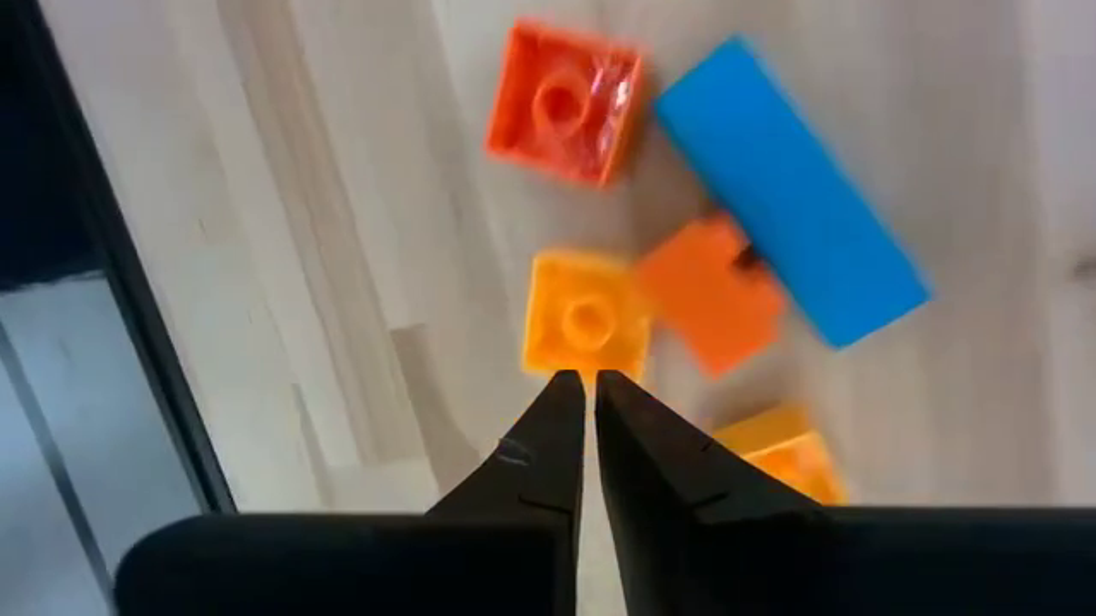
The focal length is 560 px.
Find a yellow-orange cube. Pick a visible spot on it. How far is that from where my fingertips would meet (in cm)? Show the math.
Where the fingertips would meet: at (600, 399), depth: about 10.9 cm
Yellow-orange cube: at (584, 322), depth: about 14.4 cm
Ahead = object depth - fingertip depth = 14.4 - 10.9 = 3.5 cm
Right of the fingertips: about -0.1 cm
Down from the fingertips: about -1.4 cm
Straight-line distance = sqrt(ahead^2 + right^2 + down^2) = sqrt(3.5^2 + (-0.1)^2 + (-1.4)^2) = 3.8 cm
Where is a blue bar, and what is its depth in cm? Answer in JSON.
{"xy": [792, 194], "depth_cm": 12.7}
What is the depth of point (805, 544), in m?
0.04
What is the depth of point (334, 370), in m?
0.20
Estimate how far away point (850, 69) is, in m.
0.13
